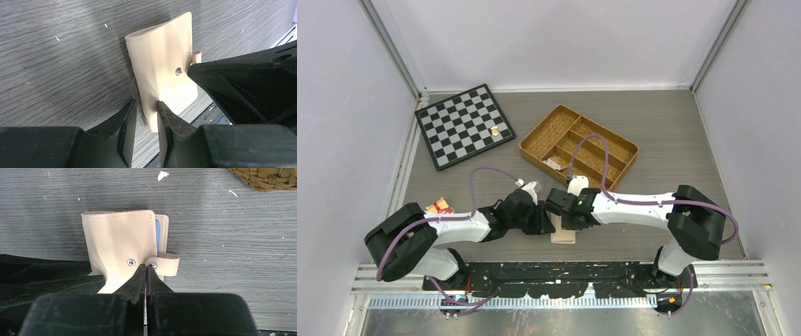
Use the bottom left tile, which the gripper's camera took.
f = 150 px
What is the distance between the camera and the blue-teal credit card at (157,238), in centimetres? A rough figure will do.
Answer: approx. 14 cm
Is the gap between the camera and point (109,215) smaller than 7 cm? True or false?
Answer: false
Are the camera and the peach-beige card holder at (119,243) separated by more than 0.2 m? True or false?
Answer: false
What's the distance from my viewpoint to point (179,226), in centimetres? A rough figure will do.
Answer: approx. 15 cm
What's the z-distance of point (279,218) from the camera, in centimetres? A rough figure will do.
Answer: approx. 14 cm
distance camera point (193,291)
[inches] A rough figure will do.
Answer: approx. 7 in
